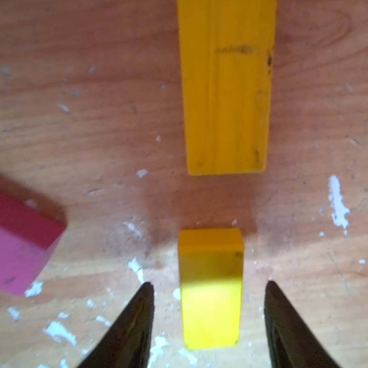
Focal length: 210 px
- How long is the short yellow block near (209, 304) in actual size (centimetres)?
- 6 centimetres.
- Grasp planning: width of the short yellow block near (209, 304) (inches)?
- Just about 1 inch.
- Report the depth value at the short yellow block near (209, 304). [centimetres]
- The depth is 9 centimetres.
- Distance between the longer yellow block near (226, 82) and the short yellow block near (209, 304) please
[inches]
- roughly 3 inches
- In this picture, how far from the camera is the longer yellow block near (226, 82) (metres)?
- That's 0.07 metres.
